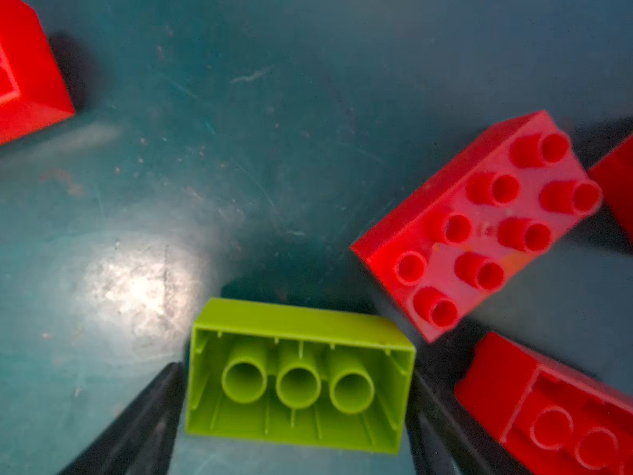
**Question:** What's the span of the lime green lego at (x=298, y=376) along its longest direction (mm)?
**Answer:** 64 mm

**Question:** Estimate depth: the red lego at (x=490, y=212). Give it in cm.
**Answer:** 8.0 cm

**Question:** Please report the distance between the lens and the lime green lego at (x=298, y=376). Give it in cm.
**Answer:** 8.4 cm

